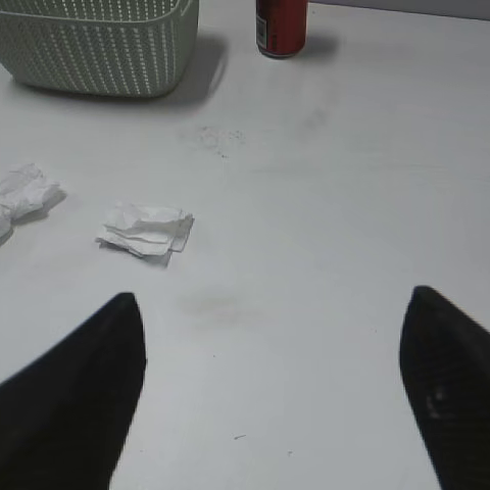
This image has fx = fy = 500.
Prompt: The basket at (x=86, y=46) — left of the gripper or not? Write 1 for yes and 0 for no.
Response: 1

Prompt: In the gripper's frame of reference, is the basket up or down from the jaws' axis, and how much?
Response: That's 4.0 centimetres up, gripper frame.

Prompt: How far ahead of the fingertips is the basket, measured along the gripper's pointing direction?
Response: Approximately 29.4 centimetres.

